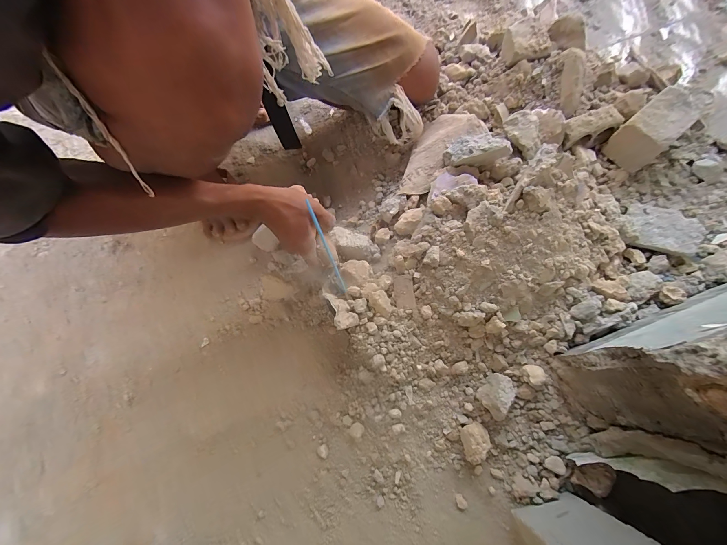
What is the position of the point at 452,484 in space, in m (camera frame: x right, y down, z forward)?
(0.125, 0.297, 0.428)

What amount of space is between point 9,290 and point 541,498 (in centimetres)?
92.9

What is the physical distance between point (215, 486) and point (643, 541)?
493mm

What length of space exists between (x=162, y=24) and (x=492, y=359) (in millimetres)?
479

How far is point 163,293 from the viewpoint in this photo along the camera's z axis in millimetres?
551

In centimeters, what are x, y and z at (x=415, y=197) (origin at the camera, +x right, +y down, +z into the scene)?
(8.3, -12.1, 49.3)

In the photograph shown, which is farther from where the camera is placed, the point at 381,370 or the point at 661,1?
the point at 661,1

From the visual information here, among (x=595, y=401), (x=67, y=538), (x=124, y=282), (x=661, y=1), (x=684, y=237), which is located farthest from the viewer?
(x=661, y=1)

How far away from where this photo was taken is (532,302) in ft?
1.387

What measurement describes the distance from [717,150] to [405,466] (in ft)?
2.711

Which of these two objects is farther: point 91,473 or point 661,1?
point 661,1

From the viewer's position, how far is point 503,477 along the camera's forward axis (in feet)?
1.377

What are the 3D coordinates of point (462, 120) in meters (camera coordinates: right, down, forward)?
(0.168, -0.258, 0.518)

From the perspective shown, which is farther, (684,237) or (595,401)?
(684,237)

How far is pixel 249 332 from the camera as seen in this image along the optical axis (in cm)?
51.3

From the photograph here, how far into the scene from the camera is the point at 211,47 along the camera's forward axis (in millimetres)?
174

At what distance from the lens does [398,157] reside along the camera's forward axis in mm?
572

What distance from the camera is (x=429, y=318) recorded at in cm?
42.4

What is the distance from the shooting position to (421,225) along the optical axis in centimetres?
44.1

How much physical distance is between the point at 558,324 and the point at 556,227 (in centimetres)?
13.1

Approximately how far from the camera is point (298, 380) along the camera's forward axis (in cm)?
47.5

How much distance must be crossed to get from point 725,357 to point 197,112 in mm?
372

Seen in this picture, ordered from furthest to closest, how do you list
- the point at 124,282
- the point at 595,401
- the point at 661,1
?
the point at 661,1 > the point at 124,282 > the point at 595,401
